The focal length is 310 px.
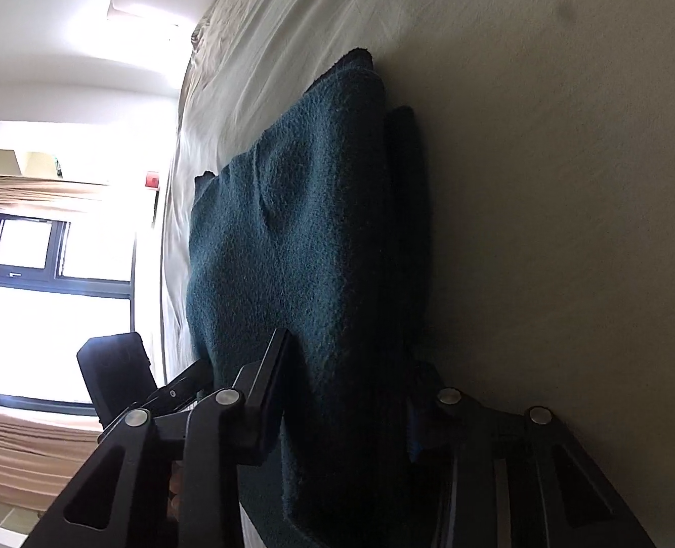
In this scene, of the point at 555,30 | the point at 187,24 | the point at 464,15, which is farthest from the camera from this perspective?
the point at 187,24

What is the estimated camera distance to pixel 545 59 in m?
0.102

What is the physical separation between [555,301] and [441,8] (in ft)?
0.643

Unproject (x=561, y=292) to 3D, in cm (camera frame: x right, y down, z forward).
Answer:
(9.4, 0.9, 10.7)

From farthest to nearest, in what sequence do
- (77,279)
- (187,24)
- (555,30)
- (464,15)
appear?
1. (77,279)
2. (187,24)
3. (464,15)
4. (555,30)

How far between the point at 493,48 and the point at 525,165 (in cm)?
7.4

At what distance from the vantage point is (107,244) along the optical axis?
2128 millimetres

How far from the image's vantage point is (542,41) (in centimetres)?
10.0

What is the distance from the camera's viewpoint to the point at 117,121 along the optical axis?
1594 millimetres

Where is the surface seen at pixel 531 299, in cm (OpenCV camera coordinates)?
(8.5, 1.2, 11.9)

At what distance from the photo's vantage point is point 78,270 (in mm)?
1929

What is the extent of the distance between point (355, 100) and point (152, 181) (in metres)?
2.680

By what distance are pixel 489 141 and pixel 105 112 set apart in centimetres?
242.8

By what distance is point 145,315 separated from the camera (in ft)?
7.059

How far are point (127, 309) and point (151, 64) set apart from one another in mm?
1881

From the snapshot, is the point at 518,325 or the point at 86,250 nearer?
the point at 518,325

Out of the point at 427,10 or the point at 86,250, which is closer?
the point at 427,10

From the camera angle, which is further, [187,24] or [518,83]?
[187,24]

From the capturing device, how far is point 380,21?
0.194 metres

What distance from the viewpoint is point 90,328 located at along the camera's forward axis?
191.1cm

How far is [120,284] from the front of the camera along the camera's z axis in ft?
7.070

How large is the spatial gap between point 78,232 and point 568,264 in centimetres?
294.0

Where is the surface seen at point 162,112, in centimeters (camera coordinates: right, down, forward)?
(-129.5, -116.0, 181.9)
